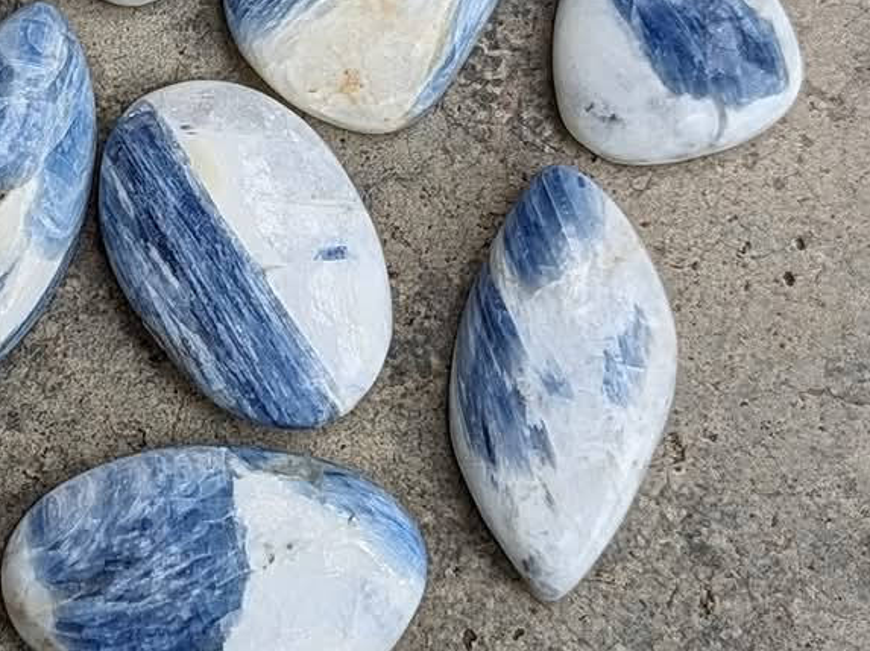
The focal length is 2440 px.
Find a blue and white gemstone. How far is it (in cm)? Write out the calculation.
Position in the image: (559, 380)
Edges: (545, 600), (576, 170)
Size in pixels = √((576 - 545)² + (600 - 170)²) = 431 px
Physical size ≈ 3.6 cm
Distance from the camera = focal length · physical size / size in pixels = 2440 · 3.6 / 431 = 20.4 cm
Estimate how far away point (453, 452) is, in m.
0.209
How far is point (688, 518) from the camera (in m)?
0.209
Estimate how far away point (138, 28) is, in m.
0.214
